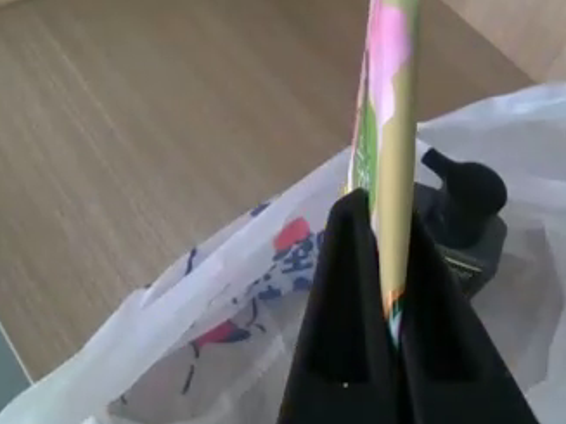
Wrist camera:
* **point (x=456, y=80) depth (from camera):** 45 centimetres
* **point (x=511, y=269) distance to camera:** 39 centimetres
* **camera range to point (x=158, y=398):** 33 centimetres
* **point (x=213, y=215)/point (x=161, y=9) closer to camera:** point (x=213, y=215)
